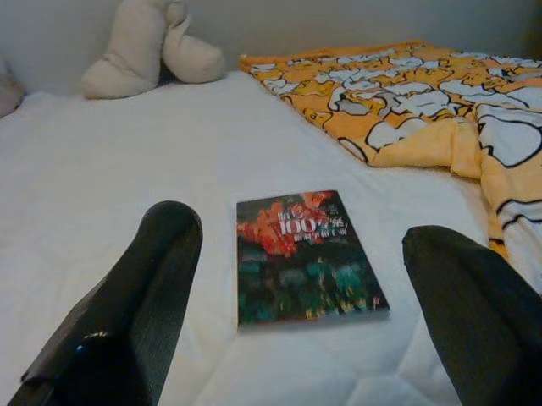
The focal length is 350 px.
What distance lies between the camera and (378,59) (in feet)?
3.82

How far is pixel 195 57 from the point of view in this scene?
1.09 metres

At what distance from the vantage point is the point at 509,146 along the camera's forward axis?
1.552 ft

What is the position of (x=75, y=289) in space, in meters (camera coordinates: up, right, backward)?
(-0.091, -0.210, -0.364)

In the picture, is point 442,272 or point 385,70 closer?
point 442,272

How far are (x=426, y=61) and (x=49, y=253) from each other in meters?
1.12

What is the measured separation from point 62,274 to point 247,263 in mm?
210

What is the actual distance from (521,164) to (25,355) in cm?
58.0

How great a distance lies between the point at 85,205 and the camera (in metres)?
0.52

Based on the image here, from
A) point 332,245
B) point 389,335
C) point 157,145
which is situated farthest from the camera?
point 157,145

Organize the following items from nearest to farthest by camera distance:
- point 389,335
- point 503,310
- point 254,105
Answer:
point 503,310 < point 389,335 < point 254,105

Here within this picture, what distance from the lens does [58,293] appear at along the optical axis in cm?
36.2

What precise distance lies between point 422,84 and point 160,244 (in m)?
0.94

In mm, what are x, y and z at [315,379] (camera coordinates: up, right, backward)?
(-145, 33, -284)

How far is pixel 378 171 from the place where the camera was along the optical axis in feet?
1.75

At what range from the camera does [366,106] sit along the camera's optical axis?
2.409 feet

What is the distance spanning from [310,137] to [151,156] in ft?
1.01

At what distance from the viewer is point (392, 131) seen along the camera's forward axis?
0.61m

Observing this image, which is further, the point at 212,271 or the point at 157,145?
the point at 157,145

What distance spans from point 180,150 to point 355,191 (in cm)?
36.0

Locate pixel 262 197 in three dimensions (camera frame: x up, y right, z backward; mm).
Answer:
(8, -17, -496)

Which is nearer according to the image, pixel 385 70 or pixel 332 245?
pixel 332 245

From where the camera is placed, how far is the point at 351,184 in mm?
507
